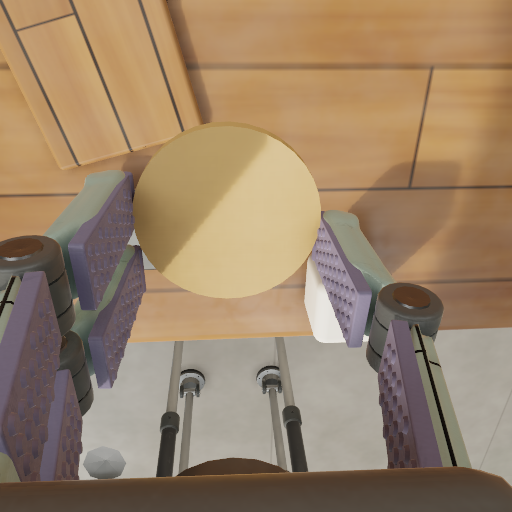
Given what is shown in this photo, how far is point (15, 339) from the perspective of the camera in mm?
67

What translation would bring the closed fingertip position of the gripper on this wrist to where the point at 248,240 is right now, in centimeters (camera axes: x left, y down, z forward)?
(-0.6, -0.6, 1.0)

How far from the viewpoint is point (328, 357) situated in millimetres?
1476

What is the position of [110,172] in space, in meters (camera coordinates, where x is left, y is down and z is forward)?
(0.043, -0.025, 0.128)

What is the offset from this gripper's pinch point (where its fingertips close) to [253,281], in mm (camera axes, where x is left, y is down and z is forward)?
(-8, 8, 18)

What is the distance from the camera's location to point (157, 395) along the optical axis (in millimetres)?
1508

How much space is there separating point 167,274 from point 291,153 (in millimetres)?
58

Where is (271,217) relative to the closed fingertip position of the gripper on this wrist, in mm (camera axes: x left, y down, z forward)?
(-14, -13, 6)

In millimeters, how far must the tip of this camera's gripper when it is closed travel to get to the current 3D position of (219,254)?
12

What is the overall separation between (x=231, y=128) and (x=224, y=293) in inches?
2.26

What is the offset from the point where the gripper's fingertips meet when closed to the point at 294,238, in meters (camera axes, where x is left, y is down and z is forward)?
(-0.021, -0.007, 0.010)

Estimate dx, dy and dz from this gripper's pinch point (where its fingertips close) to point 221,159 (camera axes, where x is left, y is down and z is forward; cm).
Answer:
(0.2, -3.0, -0.4)

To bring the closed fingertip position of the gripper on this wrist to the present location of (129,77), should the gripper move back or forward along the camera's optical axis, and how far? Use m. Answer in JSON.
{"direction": "forward", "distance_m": 0.152}

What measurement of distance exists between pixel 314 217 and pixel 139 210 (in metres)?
0.055

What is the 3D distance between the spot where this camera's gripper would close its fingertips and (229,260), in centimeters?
1.3

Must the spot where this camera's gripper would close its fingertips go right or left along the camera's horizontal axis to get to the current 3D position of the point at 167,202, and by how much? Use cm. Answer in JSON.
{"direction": "left", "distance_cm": 1.9}

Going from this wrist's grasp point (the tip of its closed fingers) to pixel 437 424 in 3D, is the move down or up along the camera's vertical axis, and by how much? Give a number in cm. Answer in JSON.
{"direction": "down", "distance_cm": 2.7}

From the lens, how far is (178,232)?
0.139 meters

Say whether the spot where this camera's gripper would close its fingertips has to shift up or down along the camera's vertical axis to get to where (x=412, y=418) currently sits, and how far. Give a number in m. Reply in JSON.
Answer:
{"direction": "down", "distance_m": 0.026}

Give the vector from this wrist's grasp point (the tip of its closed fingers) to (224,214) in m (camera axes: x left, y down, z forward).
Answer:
(0.001, -0.014, 0.005)
